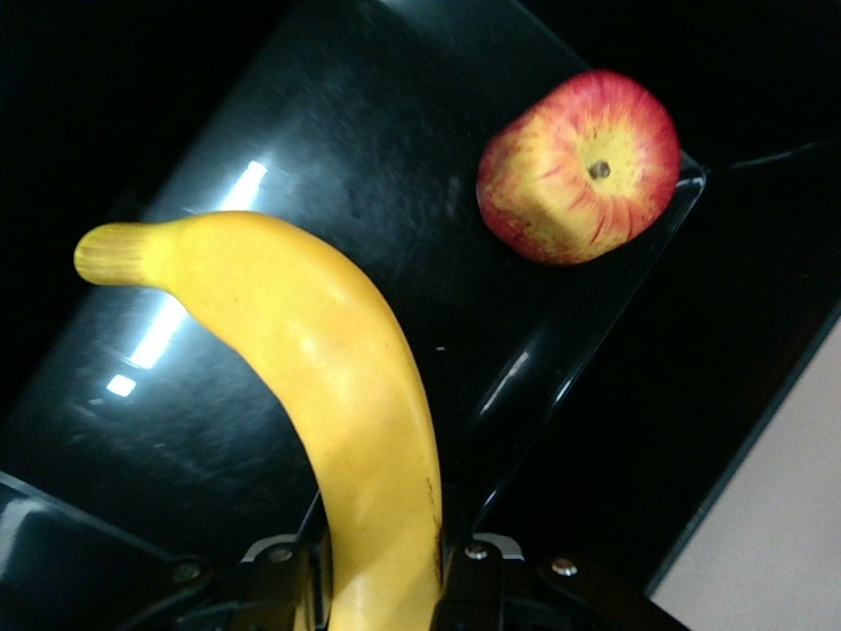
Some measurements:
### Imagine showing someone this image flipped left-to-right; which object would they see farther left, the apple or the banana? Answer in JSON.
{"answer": "the apple"}

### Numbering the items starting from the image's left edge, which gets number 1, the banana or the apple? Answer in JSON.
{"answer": "the banana"}

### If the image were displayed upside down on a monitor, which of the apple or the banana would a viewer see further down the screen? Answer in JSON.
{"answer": "the apple"}

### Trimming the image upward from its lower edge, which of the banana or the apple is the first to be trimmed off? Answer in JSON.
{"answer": "the banana"}

